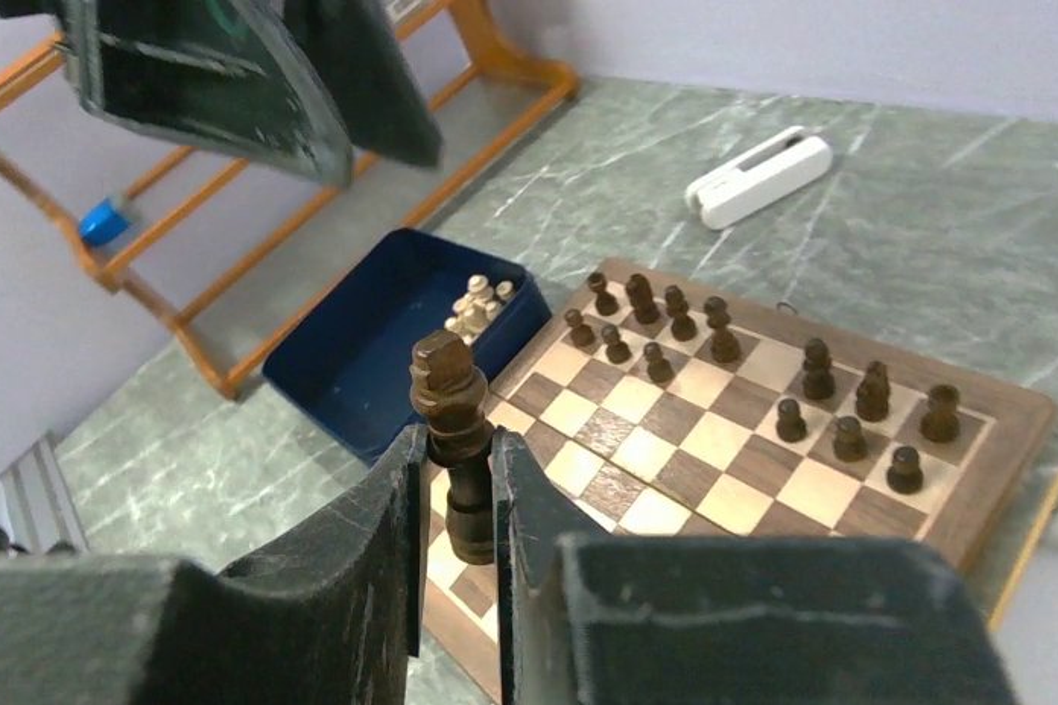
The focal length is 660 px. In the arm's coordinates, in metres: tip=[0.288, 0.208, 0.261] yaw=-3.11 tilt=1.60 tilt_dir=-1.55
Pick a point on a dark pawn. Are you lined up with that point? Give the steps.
Dark pawn: pixel (903, 471)
Where the gripper would land if lowered vertically: (466, 444)
Gap right in the picture ≈ 0.131 m
Gap up in the picture ≈ 0.083 m (measured parallel to the ground, though from here the point appears below the landing spot)
Picture right, in the arm's axes = (cos(yaw), sin(yaw)) = (cos(-3.11), sin(-3.11)) = (-1.000, -0.032)
Picture up, in the arm's axes = (-sin(yaw), cos(yaw)) = (0.032, -1.000)
Move = gap right · picture right + gap up · picture up = 0.131 · (-1.000, -0.032) + 0.083 · (0.032, -1.000) = (-0.128, -0.087) m
Target = tip + move = (0.288, 0.208) + (-0.128, -0.087) = (0.160, 0.121) m
Distance to move = √((-0.128)² + (-0.087)²) = 0.155 m
Lined up (within 0.02 m)? 0.155 ≥ 0.02, so no
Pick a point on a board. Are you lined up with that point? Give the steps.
Board: pixel (666, 456)
Where the gripper would land if lowered vertically: (466, 444)
Gap right in the picture ≈ 0.023 m
Gap up in the picture ≈ 0.131 m
Picture right, in the arm's axes = (cos(yaw), sin(yaw)) = (cos(-3.11), sin(-3.11)) = (-1.000, -0.032)
Picture up, in the arm's axes = (-sin(yaw), cos(yaw)) = (0.032, -1.000)
Move = gap right · picture right + gap up · picture up = 0.023 · (-1.000, -0.032) + 0.131 · (0.032, -1.000) = (-0.019, -0.132) m
Target = tip + move = (0.288, 0.208) + (-0.019, -0.132) = (0.269, 0.076) m
Distance to move = √((-0.019)² + (-0.132)²) = 0.133 m
Lined up (within 0.02 m)? 0.133 ≥ 0.02, so no
